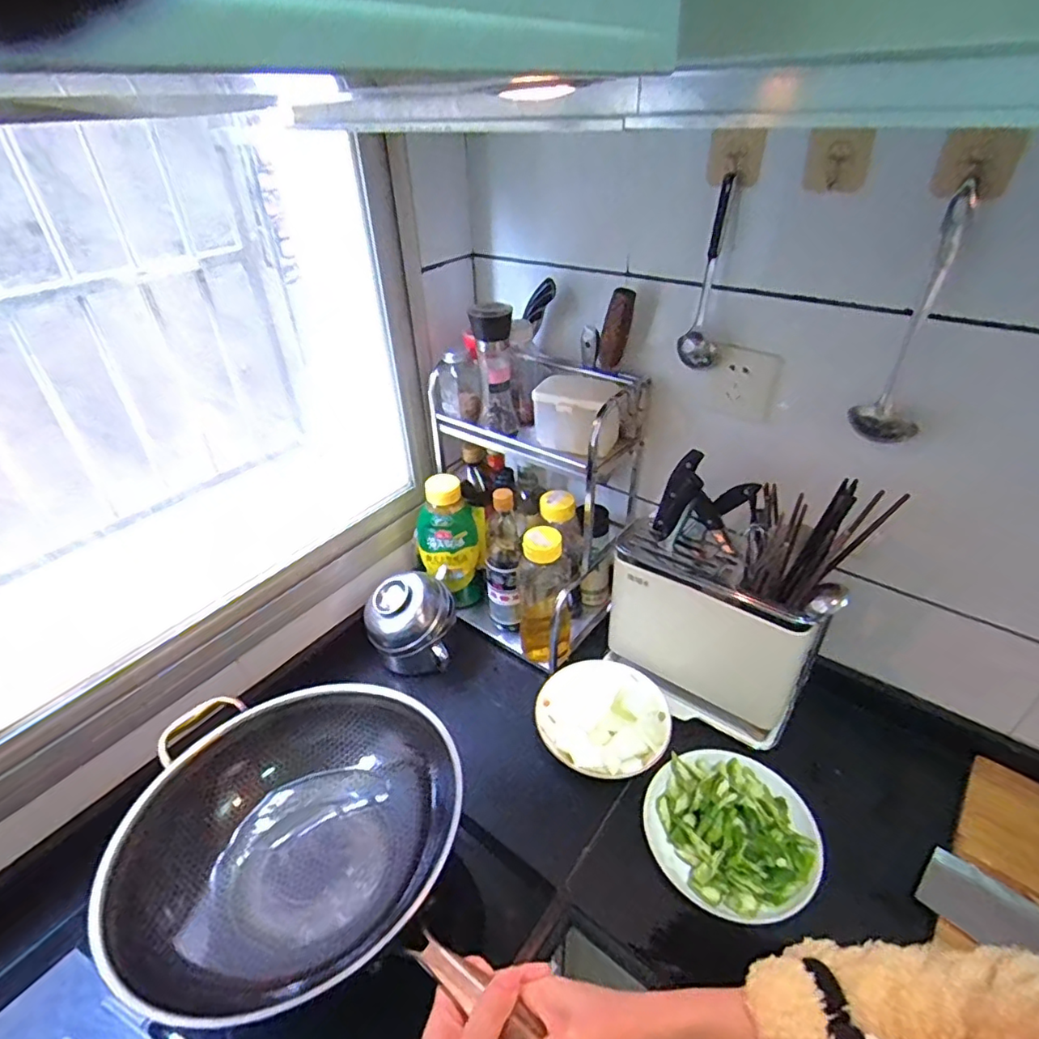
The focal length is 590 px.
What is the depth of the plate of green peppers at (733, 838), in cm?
69.4
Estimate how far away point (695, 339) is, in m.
0.683
